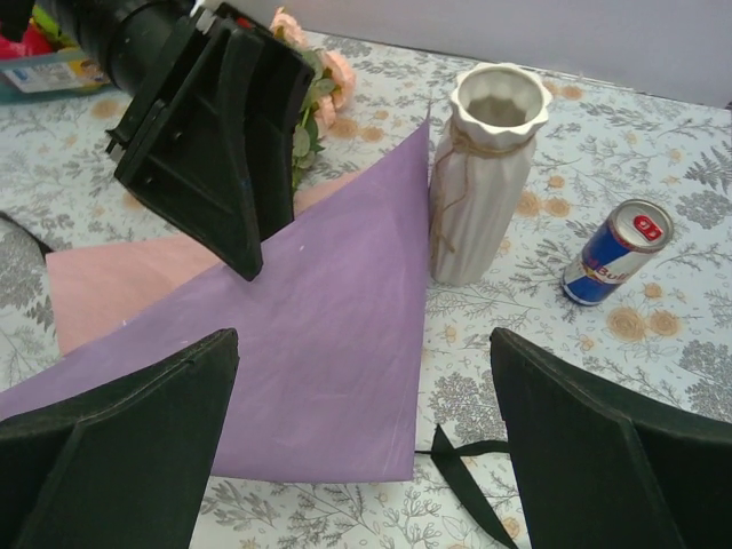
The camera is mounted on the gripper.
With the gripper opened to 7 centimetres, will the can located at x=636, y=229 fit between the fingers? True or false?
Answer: true
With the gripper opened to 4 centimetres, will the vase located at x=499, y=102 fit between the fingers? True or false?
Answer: false
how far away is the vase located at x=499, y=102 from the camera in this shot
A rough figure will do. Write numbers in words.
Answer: thirty-four centimetres
